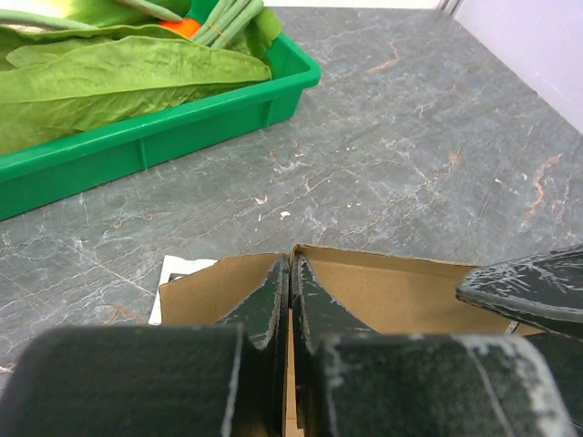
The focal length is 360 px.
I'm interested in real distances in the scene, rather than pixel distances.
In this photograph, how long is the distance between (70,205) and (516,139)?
1.699 feet

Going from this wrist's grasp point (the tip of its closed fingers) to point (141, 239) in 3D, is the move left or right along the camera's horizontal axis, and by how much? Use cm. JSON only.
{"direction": "left", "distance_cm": 11.6}

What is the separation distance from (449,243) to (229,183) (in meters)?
0.22

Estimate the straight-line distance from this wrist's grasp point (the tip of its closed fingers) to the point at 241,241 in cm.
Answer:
14.8

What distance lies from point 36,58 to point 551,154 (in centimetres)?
56.2

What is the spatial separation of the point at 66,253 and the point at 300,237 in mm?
176

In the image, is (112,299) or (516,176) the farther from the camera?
(516,176)

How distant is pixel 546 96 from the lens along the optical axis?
0.57 metres

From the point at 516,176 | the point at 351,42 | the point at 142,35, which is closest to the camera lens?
the point at 142,35

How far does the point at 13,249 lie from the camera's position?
0.25m

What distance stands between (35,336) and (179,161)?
0.17m

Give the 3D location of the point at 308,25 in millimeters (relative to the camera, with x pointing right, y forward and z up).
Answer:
(16, 517, 283)

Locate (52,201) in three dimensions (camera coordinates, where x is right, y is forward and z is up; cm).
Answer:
(-18.7, 27.0, 1.3)

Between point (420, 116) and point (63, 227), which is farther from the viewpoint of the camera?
point (420, 116)

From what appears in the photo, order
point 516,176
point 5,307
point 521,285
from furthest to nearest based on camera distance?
point 516,176, point 5,307, point 521,285

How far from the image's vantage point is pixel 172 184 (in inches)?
12.07

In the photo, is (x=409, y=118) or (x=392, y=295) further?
(x=409, y=118)

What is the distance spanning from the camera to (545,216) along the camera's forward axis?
0.40 meters

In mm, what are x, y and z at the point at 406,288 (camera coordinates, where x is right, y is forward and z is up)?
(56, 181, -35)

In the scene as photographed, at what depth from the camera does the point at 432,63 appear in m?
0.54

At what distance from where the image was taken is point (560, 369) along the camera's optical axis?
0.439ft

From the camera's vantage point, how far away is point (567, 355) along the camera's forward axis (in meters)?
0.14

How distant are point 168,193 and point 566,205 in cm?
44.4

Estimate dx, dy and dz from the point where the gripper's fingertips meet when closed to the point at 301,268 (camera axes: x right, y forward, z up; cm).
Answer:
(0.4, -2.1, 0.2)

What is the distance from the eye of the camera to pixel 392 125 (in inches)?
16.82

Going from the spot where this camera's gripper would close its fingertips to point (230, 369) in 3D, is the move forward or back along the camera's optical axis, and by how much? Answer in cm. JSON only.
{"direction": "back", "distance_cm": 11.6}

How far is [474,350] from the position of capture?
3.2 cm
